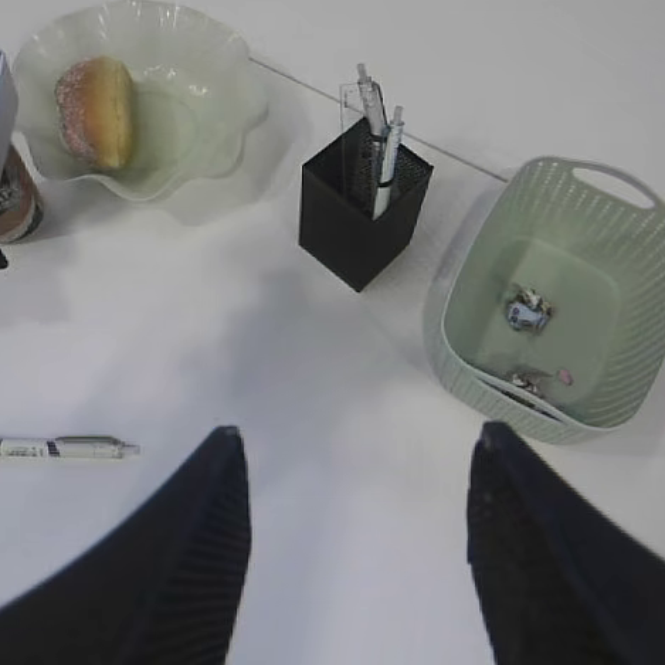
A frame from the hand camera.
<question>Need depth of the plate seen at (139, 98) from the camera.</question>
<answer>I'd estimate 66.7 cm.</answer>
<question>how long is the bread seen at (98, 109)</question>
<answer>around 10.1 cm</answer>
<question>From the camera, how far is the bread seen at (98, 109)?</question>
<answer>I'd say 58.4 cm.</answer>
